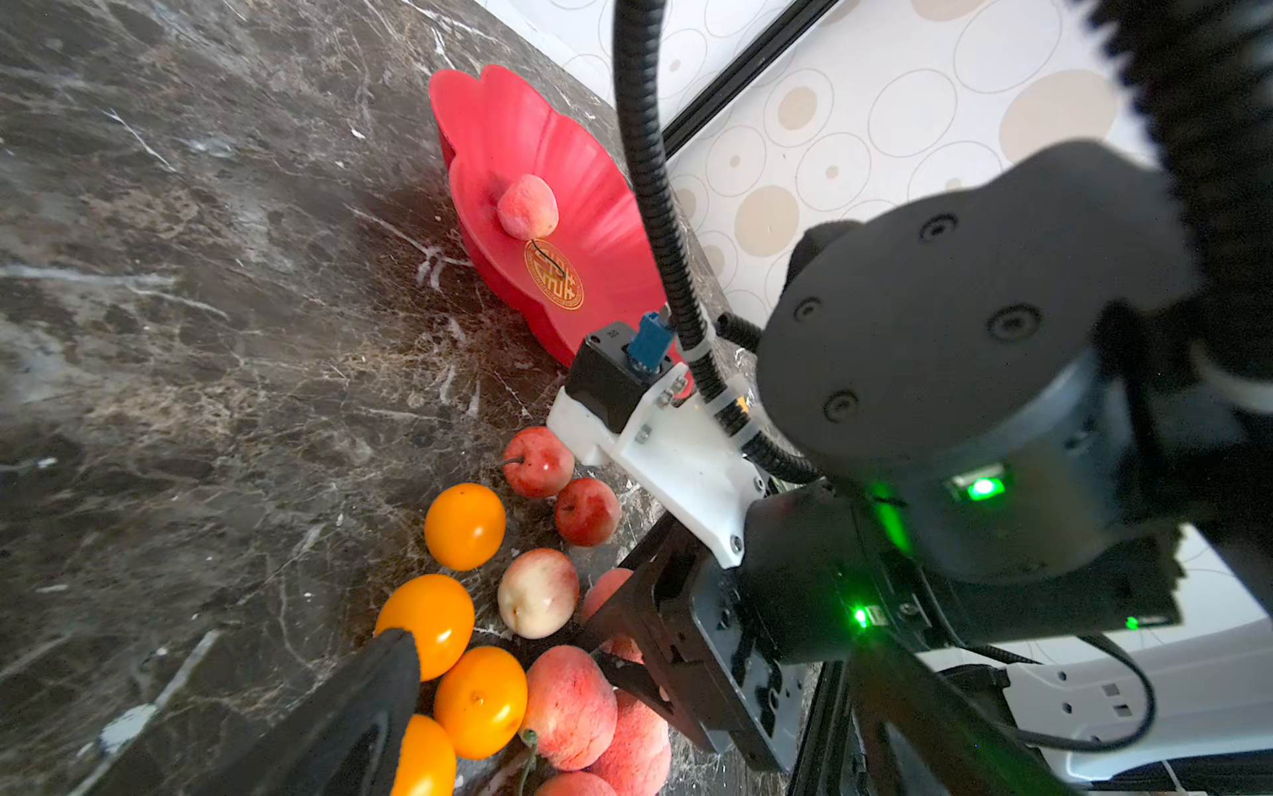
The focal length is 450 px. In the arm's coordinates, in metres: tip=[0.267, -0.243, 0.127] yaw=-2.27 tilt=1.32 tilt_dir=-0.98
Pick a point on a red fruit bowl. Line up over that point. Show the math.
Red fruit bowl: pixel (509, 131)
Going straight down, the gripper lands at: (378, 716)
Gap right in the picture ≈ -0.045 m (as if seen from straight overhead; perspective puts the point's pixel right of the landing spot)
Gap up in the picture ≈ 0.339 m
Picture right, in the arm's axes = (cos(yaw), sin(yaw)) = (cos(-2.27), sin(-2.27)) = (-0.644, -0.765)
Picture up, in the arm's axes = (-sin(yaw), cos(yaw)) = (0.765, -0.644)
Move = gap right · picture right + gap up · picture up = -0.045 · (-0.644, -0.765) + 0.339 · (0.765, -0.644) = (0.288, -0.184) m
New position = tip + move = (0.267, -0.243) + (0.288, -0.184) = (0.555, -0.427) m
Length of the move = √(0.288² + (-0.184)²) = 0.342 m
Lined up before moving (within 0.02 m)? 0.342 ≥ 0.02, so no
